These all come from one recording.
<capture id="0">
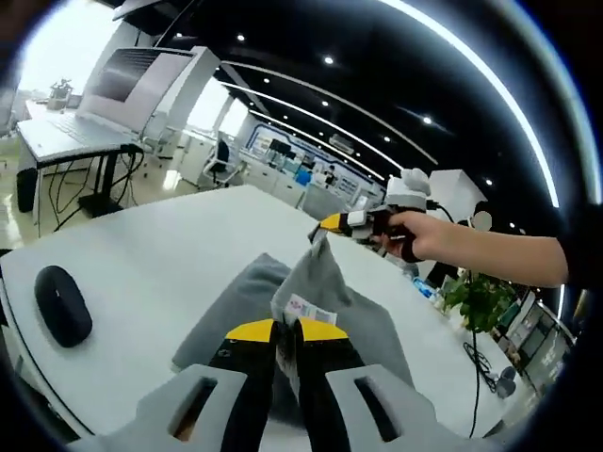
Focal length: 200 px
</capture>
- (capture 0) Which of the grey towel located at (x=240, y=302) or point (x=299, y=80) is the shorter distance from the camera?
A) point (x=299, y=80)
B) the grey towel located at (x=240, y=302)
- B
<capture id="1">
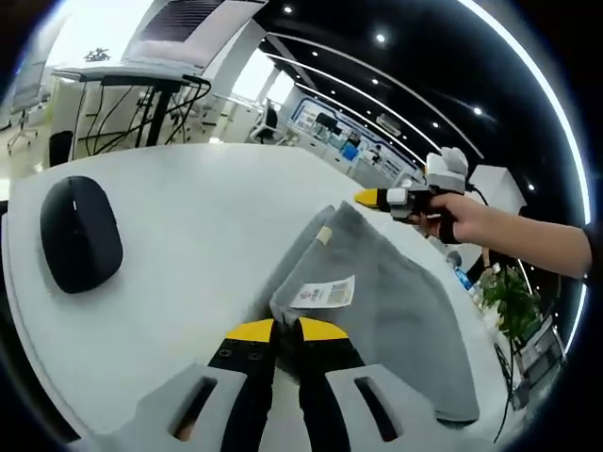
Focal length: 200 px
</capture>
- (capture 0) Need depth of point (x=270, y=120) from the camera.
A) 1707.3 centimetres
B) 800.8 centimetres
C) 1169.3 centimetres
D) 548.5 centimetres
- D
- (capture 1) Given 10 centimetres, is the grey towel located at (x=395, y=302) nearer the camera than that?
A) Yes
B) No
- B
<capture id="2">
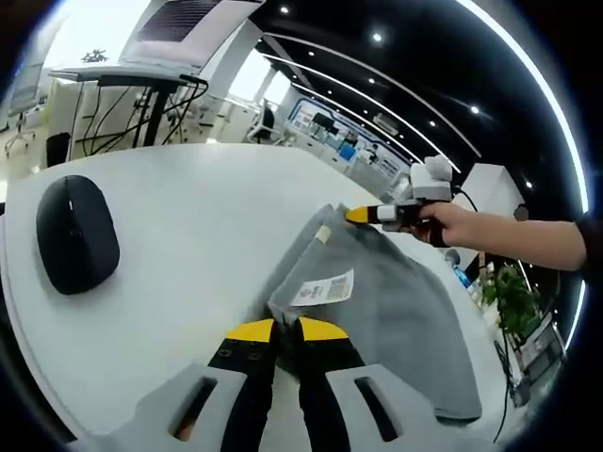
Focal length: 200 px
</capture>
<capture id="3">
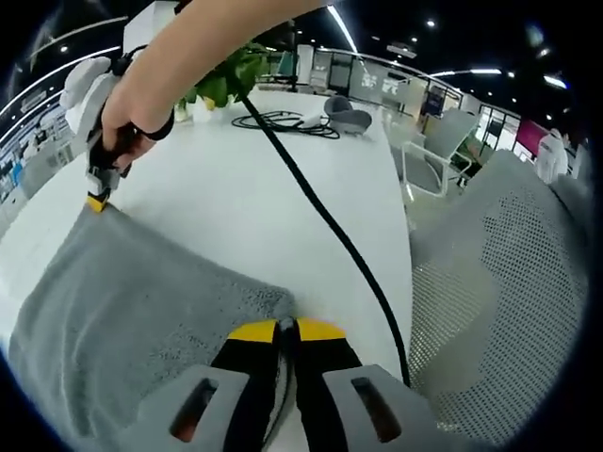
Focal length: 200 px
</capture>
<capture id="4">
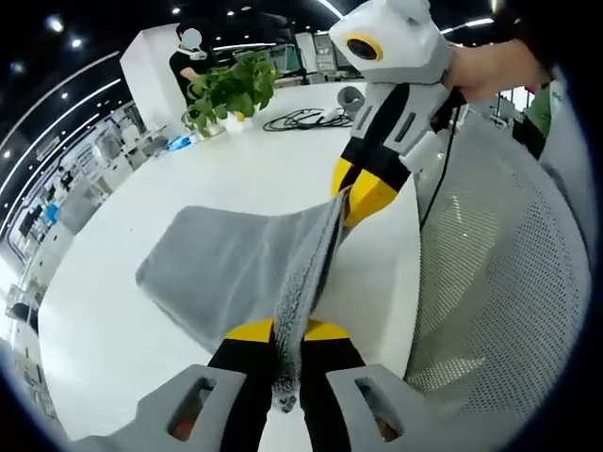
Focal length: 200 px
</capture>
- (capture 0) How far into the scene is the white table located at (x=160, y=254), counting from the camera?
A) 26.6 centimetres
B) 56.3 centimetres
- A
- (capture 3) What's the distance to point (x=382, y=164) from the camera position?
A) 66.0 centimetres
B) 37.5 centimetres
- B
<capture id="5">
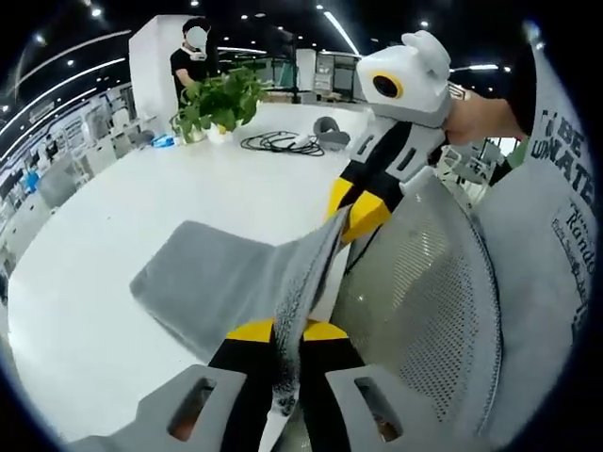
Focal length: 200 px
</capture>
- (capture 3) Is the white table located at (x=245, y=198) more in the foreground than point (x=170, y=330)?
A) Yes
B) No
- B
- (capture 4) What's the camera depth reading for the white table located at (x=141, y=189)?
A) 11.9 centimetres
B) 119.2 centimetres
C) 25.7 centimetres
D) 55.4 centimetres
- D
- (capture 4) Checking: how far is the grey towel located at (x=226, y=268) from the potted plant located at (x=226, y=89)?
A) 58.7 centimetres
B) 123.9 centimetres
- A
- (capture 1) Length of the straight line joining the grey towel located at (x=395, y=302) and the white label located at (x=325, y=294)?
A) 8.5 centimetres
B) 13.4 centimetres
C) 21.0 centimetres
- B
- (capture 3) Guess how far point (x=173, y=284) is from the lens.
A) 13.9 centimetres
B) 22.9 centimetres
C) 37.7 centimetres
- A
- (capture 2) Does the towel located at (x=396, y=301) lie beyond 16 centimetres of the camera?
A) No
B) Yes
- B
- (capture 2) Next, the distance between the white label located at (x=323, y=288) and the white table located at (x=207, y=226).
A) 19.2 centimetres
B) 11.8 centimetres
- B
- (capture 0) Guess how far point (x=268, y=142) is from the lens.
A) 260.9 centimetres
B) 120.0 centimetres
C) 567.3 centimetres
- C
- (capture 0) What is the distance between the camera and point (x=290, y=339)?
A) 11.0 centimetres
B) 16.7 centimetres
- A
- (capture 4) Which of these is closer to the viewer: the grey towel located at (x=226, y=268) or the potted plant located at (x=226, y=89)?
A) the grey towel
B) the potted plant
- A
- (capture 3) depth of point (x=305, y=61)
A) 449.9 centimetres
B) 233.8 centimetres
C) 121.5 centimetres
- A
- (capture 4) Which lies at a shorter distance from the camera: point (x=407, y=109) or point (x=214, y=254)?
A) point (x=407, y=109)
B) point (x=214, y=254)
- A
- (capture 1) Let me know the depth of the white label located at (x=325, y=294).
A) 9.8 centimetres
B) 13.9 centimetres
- B
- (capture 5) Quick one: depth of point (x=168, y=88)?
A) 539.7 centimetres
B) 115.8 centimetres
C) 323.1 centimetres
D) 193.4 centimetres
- D
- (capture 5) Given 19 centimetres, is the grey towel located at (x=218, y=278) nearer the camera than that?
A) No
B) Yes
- A
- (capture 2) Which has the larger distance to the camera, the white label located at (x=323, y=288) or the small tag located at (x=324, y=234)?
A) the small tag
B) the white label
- A
